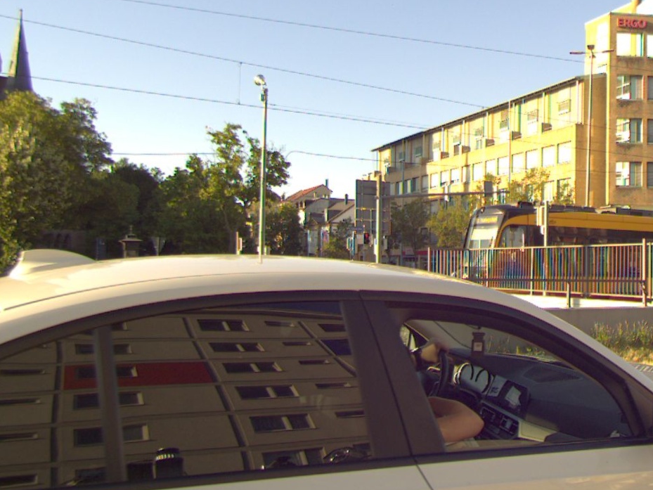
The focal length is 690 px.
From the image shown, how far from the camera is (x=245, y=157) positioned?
190 feet

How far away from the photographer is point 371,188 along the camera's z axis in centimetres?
3748

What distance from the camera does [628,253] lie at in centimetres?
1346

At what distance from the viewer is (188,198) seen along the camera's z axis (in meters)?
58.1

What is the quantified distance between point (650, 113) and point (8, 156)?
46.5m

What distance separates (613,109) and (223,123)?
31.6 metres

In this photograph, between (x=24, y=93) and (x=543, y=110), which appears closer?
(x=24, y=93)

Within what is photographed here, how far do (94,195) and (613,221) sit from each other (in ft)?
161

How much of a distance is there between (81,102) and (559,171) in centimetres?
4342

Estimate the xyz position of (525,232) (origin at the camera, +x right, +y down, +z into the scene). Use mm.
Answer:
(6474, -403, 21776)

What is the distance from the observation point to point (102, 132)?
6265 cm

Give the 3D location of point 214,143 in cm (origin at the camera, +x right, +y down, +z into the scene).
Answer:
(-830, -746, 5582)

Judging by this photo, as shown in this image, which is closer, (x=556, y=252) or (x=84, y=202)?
(x=556, y=252)

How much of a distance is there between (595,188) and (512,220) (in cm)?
4877

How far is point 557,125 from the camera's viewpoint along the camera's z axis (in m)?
66.8

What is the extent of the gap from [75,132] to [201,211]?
13144 mm

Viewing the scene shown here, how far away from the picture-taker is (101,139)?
6112 centimetres

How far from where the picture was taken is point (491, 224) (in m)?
22.6

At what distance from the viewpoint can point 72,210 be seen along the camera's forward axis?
6400 cm

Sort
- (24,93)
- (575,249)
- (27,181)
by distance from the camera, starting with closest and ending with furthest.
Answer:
1. (575,249)
2. (27,181)
3. (24,93)

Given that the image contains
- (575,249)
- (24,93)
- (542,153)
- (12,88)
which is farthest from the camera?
(542,153)

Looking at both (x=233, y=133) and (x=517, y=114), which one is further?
(x=517, y=114)

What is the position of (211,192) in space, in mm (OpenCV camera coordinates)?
(-8389, -3803, 55168)
